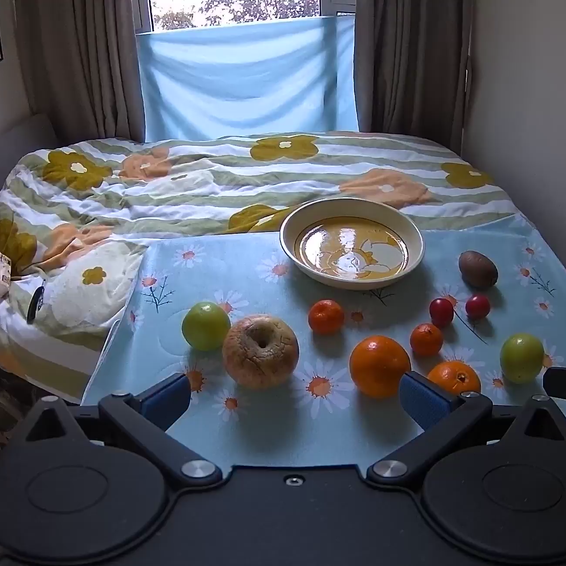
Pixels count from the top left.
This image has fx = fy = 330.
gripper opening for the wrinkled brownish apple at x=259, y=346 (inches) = 3
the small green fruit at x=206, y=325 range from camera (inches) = 13
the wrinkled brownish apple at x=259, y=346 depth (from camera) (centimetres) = 29
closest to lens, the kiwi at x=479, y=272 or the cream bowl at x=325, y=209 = kiwi
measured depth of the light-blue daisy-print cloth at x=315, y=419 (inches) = 11
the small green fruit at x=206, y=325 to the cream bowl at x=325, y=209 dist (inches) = 11
